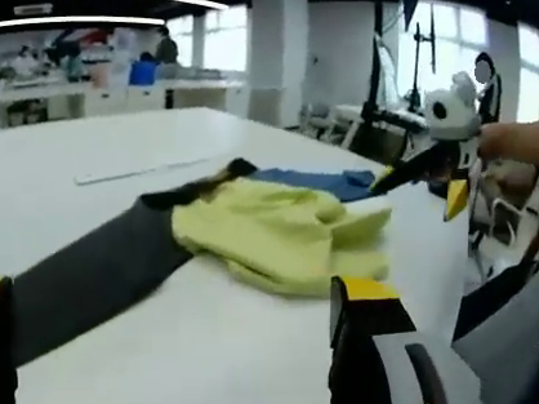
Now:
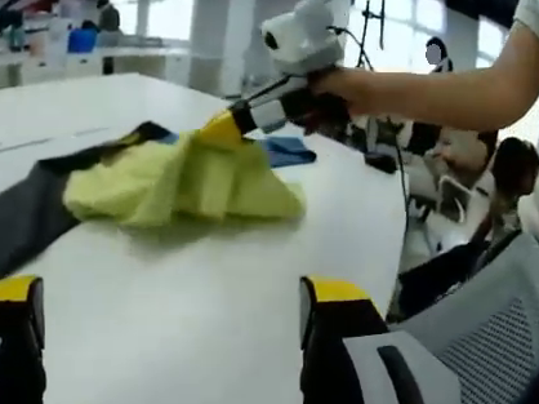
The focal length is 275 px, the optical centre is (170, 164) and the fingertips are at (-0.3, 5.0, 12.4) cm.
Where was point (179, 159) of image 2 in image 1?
[277, 196]
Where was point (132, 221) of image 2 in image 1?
[239, 255]
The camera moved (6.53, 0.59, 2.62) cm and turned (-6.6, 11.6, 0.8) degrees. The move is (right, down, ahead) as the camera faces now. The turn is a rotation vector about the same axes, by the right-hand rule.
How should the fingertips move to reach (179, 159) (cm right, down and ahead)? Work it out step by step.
Same point in image 1: (277, 196)
Lens distortion: too large to triangulate
Depth by eye ≈ 28.6 cm
Right of the camera = (x - centre x) * depth / focal length = (179 - 170) * 28.6 / 275 = 0.9 cm
Down from the camera = (y - centre y) * depth / focal length = (159 - 164) * 28.6 / 275 = -0.5 cm
From the fingertips = (right, down, depth) - fingertips = (0.9, -0.5, 28.6) - (-0.3, 5.0, 12.4) = (1.2, -5.5, 16.2) cm
Is that point where the fingertips would close? no
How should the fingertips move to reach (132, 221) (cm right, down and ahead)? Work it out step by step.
Same point in image 1: (239, 255)
Lens distortion: too large to triangulate
Depth by eye ≈ 27.9 cm
Right of the camera = (x - centre x) * depth / focal length = (132 - 170) * 27.9 / 275 = -3.9 cm
Down from the camera = (y - centre y) * depth / focal length = (221 - 164) * 27.9 / 275 = 5.8 cm
From the fingertips = (right, down, depth) - fingertips = (-3.9, 5.8, 27.9) - (-0.3, 5.0, 12.4) = (-3.6, 0.8, 15.5) cm
Is that point where the fingertips would close? no
